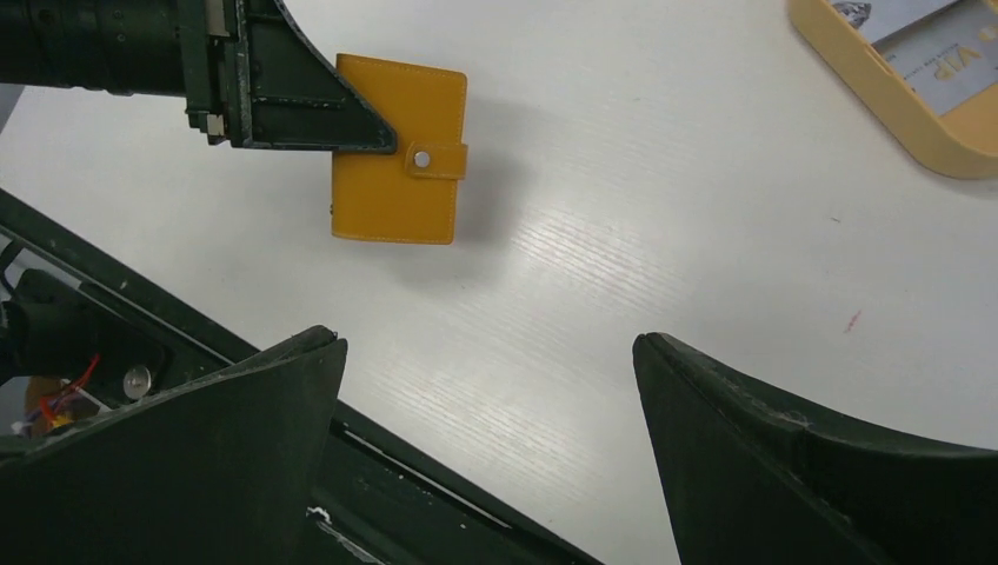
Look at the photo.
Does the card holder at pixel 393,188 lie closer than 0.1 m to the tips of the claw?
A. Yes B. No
B
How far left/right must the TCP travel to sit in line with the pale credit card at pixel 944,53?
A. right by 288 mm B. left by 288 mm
A
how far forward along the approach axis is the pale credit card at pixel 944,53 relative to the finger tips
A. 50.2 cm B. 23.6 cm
B
